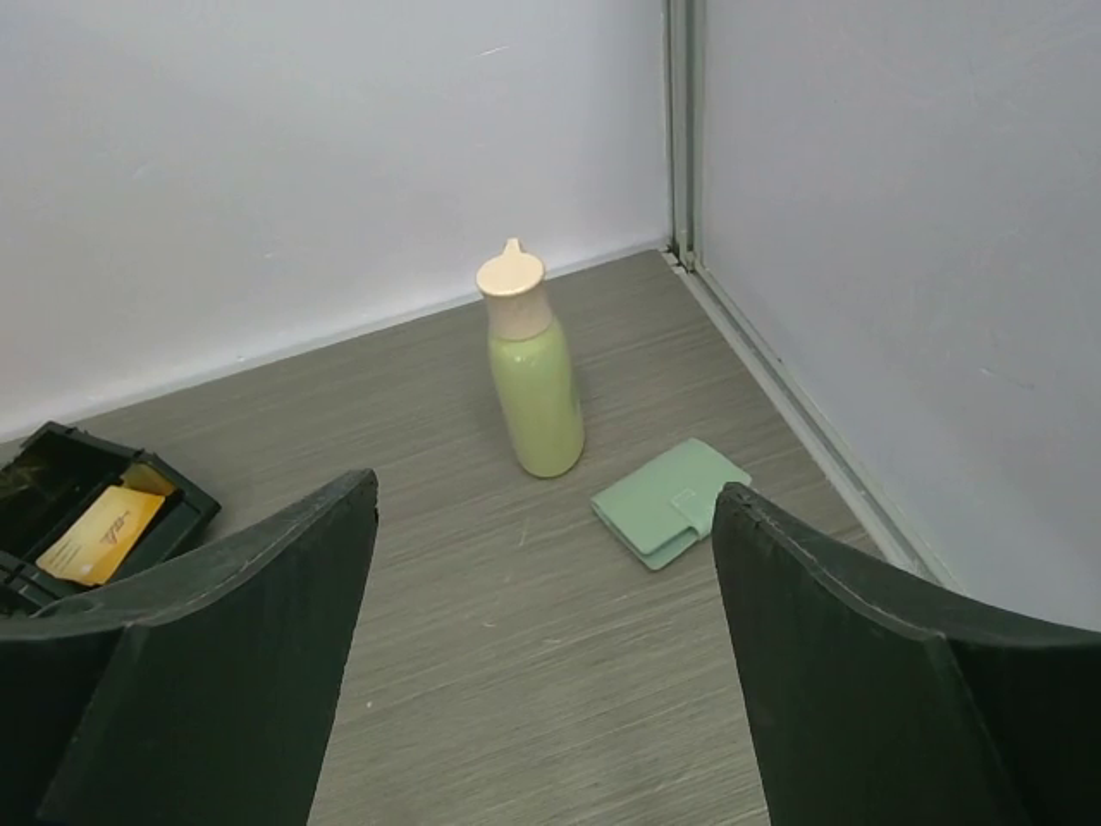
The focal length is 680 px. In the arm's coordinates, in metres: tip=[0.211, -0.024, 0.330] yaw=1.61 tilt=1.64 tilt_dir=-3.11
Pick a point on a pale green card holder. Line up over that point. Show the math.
Pale green card holder: pixel (659, 508)
Where the gripper would land: below the image
Error right in the image ≈ 0.030 m
Error up in the image ≈ 0.204 m
Image right, in the arm's axes = (cos(yaw), sin(yaw)) = (cos(1.61), sin(1.61)) = (-0.039, 0.999)
Image up, in the arm's axes = (-sin(yaw), cos(yaw)) = (-0.999, -0.039)
Move = error right * image right + error up * image up = 0.030 * (-0.039, 0.999) + 0.204 * (-0.999, -0.039) = (-0.205, 0.022) m
New position = tip + move = (0.211, -0.024) + (-0.205, 0.022) = (0.006, -0.002) m
Distance to move = sqrt((-0.205)^2 + 0.022^2) = 0.206 m
Lined up before moving (within 0.02 m)? 0.206 >= 0.02, so no
